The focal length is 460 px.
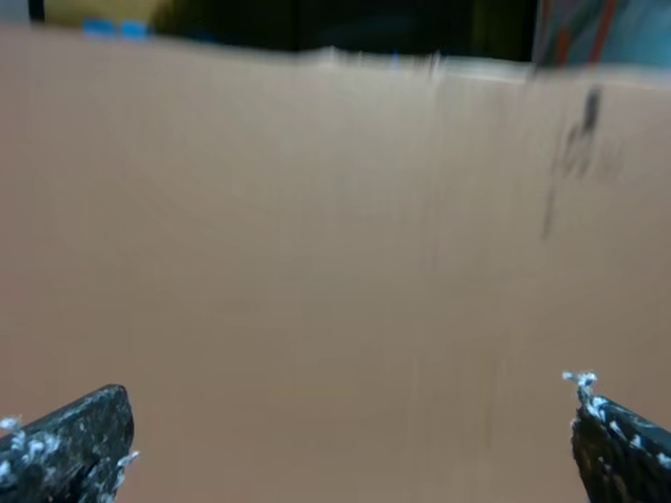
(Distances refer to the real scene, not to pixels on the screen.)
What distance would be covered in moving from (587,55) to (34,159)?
194.1 centimetres

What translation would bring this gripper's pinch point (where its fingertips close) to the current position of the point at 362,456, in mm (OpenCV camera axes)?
(42, 308, 658)

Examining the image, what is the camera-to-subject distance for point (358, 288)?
70.3 centimetres

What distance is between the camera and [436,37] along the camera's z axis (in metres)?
2.255

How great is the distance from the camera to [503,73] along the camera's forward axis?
2.134ft

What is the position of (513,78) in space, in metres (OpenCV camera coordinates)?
(0.262, -0.254, 0.652)

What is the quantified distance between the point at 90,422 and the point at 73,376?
2.432 ft

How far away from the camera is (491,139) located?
2.189 feet

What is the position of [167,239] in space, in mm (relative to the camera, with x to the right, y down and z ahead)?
(-246, -17, 680)

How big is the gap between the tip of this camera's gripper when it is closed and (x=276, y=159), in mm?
599

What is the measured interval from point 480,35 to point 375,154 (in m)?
1.973

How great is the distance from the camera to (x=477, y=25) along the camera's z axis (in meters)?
2.249

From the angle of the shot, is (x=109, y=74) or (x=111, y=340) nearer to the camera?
(x=109, y=74)

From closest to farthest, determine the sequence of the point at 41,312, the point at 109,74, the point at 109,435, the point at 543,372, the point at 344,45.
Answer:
the point at 109,435
the point at 109,74
the point at 41,312
the point at 543,372
the point at 344,45

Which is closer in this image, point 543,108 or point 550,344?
point 543,108

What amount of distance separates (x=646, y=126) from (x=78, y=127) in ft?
2.732

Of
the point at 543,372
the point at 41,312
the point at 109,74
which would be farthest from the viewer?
the point at 543,372

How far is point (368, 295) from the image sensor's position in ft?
2.314

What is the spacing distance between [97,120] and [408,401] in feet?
2.069

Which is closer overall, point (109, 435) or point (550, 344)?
point (109, 435)

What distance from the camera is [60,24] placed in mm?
2214

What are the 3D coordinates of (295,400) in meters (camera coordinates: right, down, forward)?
(-0.063, 0.239, 0.732)

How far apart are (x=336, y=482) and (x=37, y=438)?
77.8 centimetres

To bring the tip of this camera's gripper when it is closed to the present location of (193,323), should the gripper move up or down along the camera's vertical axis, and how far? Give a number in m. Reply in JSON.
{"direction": "down", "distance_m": 0.076}

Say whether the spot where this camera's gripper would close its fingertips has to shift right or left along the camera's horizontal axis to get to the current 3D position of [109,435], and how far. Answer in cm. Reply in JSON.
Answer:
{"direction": "left", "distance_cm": 4.8}

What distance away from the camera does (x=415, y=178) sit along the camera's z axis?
0.675m

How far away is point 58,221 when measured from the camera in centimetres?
67.1
